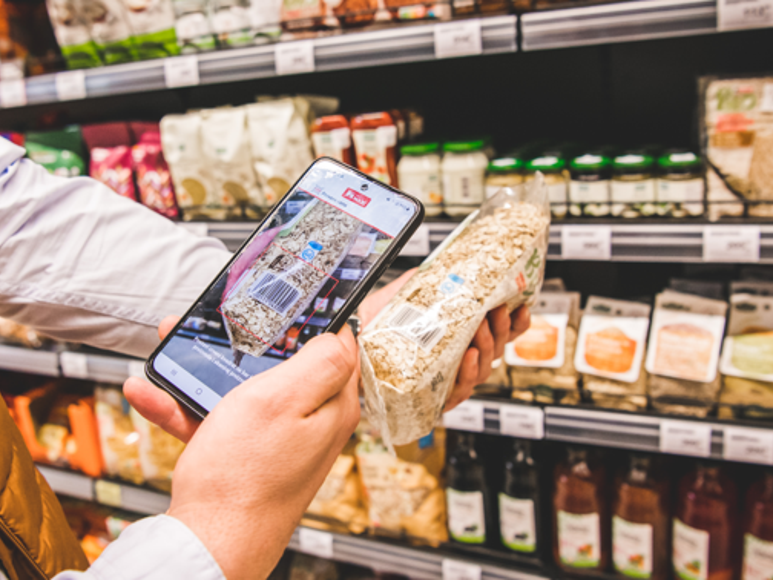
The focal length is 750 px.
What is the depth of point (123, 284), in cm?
47.8
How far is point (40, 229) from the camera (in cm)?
46.2
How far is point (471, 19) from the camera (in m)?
0.585
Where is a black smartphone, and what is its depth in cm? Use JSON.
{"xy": [287, 284], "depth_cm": 39.3}
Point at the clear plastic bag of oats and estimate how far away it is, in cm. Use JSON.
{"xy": [451, 309], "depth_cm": 42.7}
